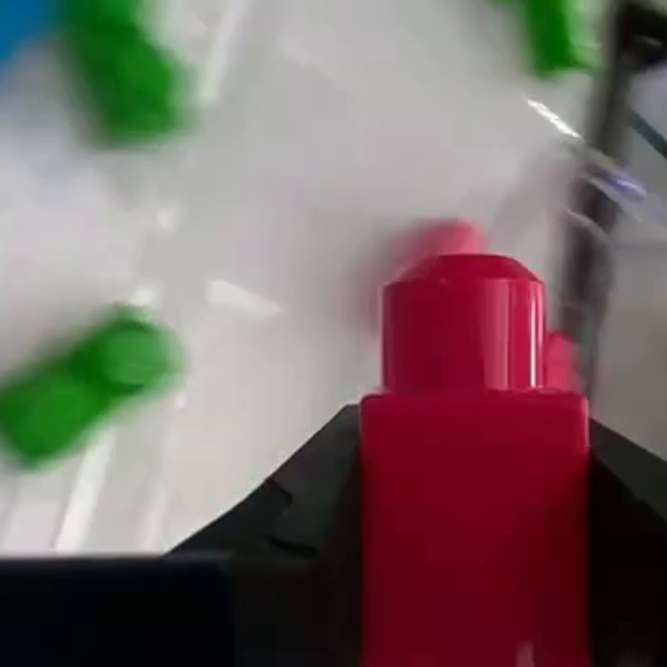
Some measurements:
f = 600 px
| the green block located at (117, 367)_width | 1.1 inches |
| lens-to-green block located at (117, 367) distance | 8.0 inches |
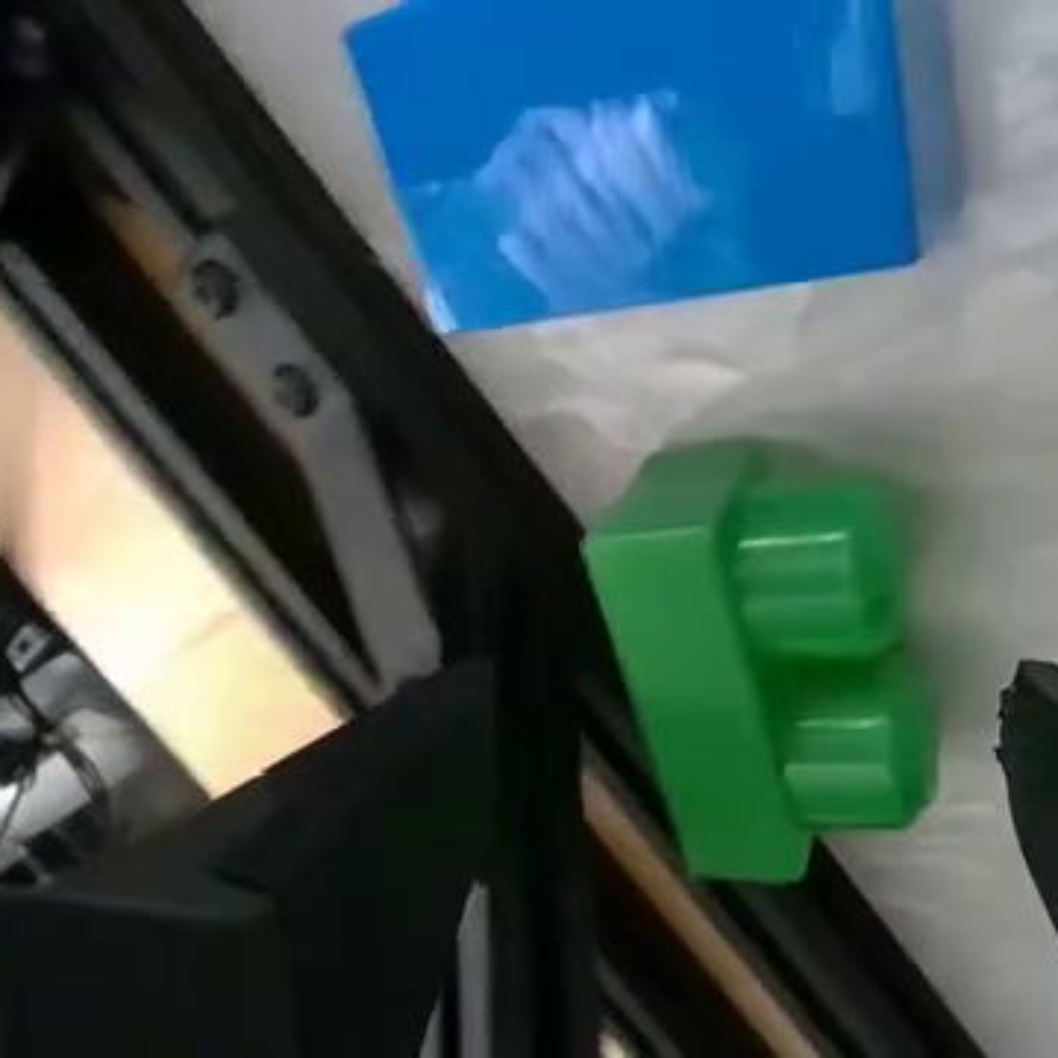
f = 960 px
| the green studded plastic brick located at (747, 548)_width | 1.6 inches |
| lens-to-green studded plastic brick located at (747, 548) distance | 5.1 inches |
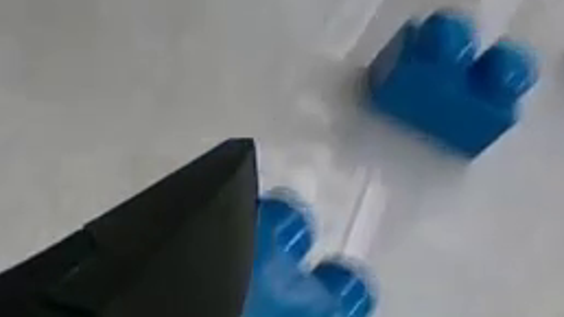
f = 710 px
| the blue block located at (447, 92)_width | 2.7 inches |
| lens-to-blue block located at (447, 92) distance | 12.6 inches |
